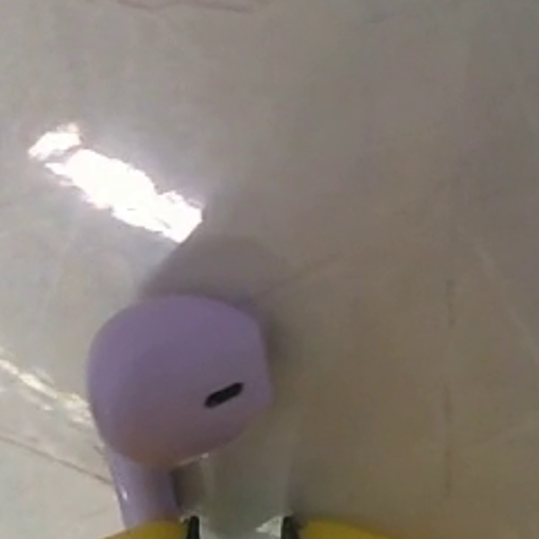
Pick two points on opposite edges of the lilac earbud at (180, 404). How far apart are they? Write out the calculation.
Real size ≈ 1.7 cm
Edges: (93, 420), (273, 388)
Apparent size = √((273 - 93)² + (420 - 388)²) = 183 px
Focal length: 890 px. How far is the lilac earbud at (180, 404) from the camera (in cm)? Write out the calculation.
Distance from the camera = focal length · real size / apparent size = 890 · 1.7 / 183 = 8.3 cm
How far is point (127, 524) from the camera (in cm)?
9.6
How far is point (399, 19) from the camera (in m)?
0.066
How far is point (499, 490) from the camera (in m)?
0.081
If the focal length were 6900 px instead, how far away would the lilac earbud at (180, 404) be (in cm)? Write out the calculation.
Distance from the camera = focal length · real size / apparent size = 6900 · 1.7 / 183 = 64.1 cm
